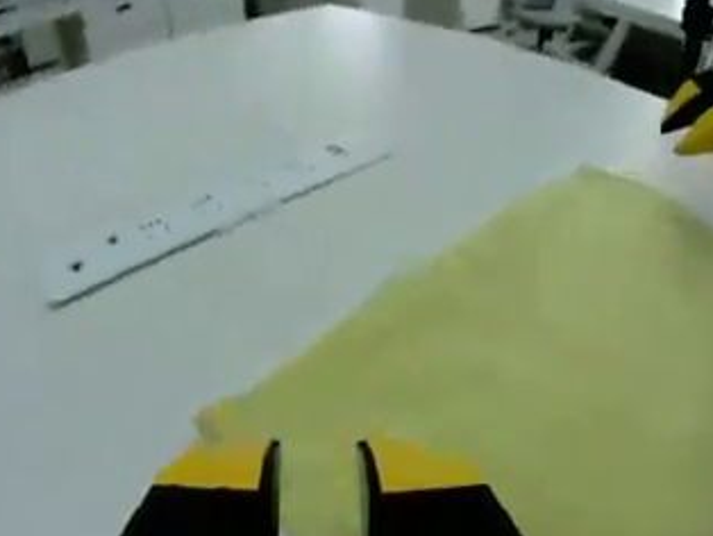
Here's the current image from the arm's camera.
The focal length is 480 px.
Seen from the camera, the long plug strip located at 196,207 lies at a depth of 33.9 cm.
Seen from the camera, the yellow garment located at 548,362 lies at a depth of 22.8 cm.
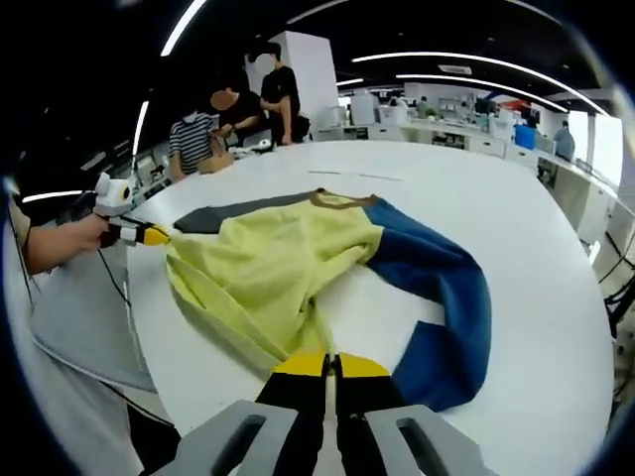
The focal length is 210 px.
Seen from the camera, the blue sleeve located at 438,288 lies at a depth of 17.9 cm.
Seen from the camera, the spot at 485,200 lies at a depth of 32.2 cm.
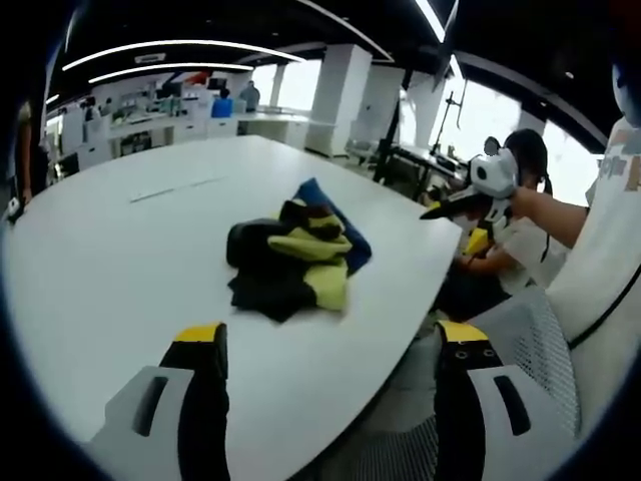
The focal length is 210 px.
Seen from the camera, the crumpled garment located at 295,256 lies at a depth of 27.6 cm.
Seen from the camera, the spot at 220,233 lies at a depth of 32.4 cm.
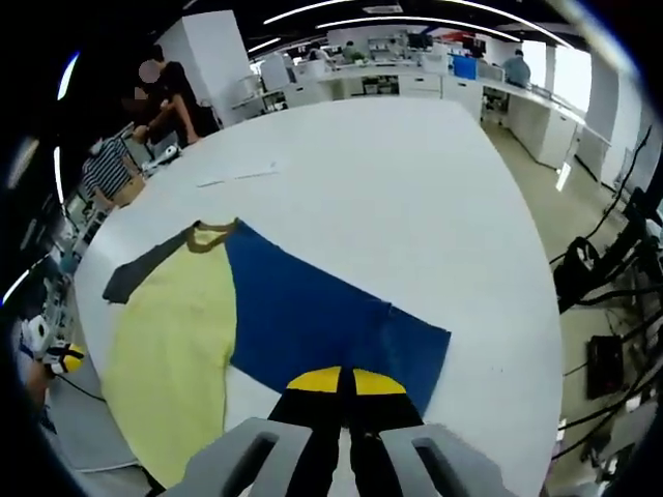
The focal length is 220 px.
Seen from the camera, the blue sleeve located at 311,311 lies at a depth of 21.7 cm.
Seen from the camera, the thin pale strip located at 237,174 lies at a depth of 45.4 cm.
